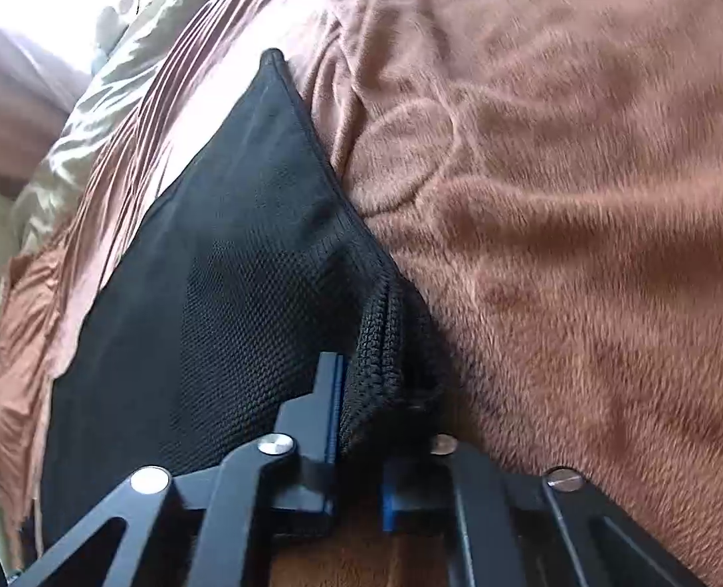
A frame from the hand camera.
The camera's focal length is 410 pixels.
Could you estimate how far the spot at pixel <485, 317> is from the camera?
4 inches
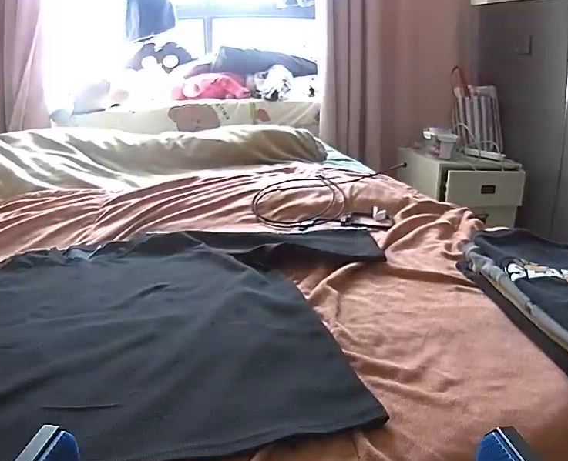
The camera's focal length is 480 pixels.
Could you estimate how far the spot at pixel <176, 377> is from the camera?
16 inches
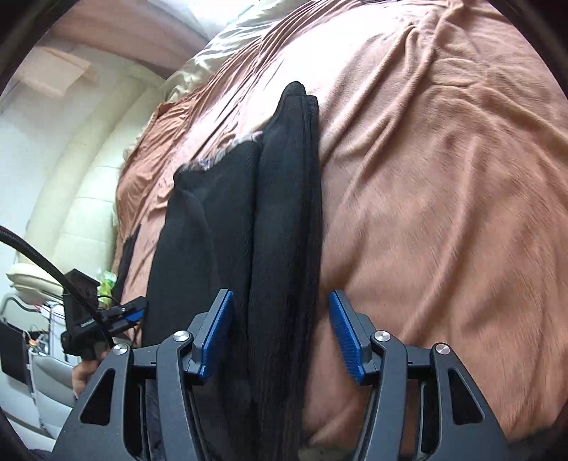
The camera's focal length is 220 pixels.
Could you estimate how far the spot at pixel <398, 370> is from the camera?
2 inches
